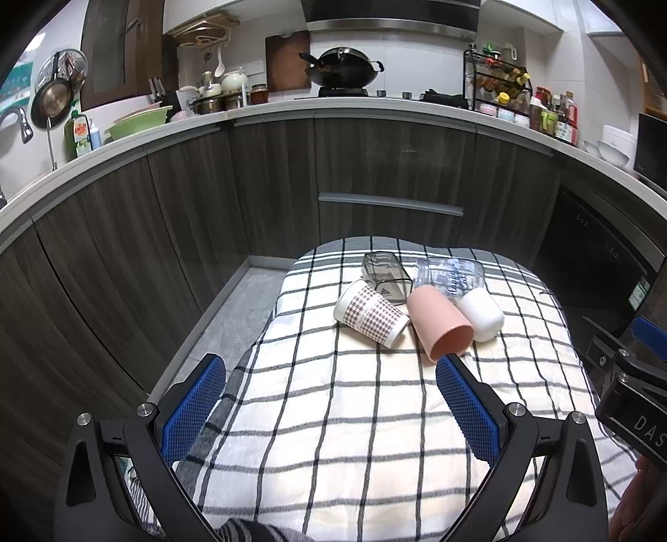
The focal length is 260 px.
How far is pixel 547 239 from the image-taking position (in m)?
0.773

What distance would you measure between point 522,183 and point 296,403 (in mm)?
1056

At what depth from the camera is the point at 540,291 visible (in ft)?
1.413

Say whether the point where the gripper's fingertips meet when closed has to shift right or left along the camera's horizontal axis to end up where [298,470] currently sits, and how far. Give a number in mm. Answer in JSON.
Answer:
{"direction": "left", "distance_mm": 34}

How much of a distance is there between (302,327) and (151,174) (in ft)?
2.136

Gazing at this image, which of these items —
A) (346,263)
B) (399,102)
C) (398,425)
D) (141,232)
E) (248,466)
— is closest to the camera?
(248,466)

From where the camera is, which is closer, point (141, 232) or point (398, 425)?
point (398, 425)

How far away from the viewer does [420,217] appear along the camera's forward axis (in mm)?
959

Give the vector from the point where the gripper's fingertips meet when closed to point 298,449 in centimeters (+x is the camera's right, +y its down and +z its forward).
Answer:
(-3.5, 15.2, 11.1)

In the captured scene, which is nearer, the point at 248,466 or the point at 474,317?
the point at 248,466

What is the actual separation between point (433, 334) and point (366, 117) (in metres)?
0.793

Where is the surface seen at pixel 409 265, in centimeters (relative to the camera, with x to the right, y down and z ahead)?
(16.3, -3.5, 51.4)

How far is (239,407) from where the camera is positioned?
27.6cm

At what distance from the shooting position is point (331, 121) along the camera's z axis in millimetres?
799

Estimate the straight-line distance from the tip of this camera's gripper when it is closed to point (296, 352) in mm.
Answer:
238

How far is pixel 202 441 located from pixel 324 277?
35.1 cm

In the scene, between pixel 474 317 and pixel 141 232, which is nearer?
pixel 474 317

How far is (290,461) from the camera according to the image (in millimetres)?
229

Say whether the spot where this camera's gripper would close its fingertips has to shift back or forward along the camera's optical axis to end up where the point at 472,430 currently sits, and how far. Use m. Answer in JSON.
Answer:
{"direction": "back", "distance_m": 0.062}

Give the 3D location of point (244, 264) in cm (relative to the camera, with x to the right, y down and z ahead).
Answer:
(-43.7, -9.0, 125.1)

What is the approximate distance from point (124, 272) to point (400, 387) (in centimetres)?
72.4

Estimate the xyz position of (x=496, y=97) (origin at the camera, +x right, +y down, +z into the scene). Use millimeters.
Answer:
(817, -910, 804)

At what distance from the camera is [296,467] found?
22.4cm

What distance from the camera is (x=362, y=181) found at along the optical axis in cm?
92.8

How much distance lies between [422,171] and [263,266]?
0.897m

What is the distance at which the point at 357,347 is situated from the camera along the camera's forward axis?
14.12 inches

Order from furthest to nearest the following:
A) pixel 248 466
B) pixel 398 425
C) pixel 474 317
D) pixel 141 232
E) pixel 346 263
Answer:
1. pixel 141 232
2. pixel 346 263
3. pixel 474 317
4. pixel 398 425
5. pixel 248 466
